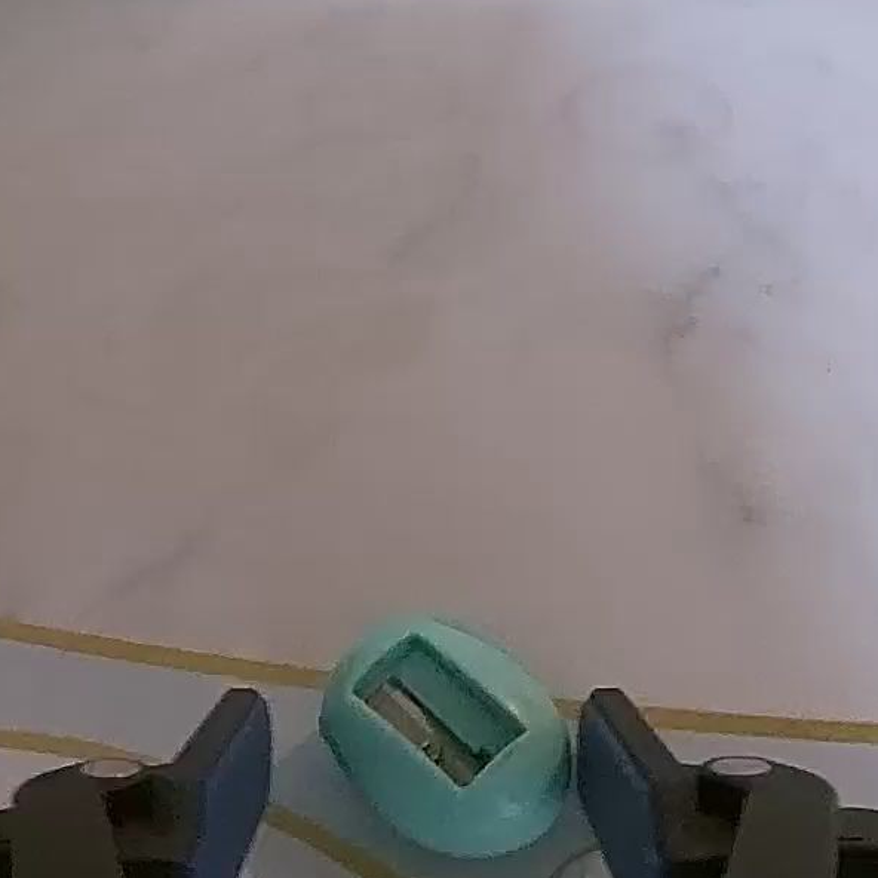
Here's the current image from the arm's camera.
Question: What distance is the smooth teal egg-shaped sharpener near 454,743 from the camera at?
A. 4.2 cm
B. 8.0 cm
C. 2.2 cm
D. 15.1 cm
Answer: D. 15.1 cm

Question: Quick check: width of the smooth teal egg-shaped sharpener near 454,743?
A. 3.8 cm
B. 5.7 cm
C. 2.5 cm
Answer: A. 3.8 cm

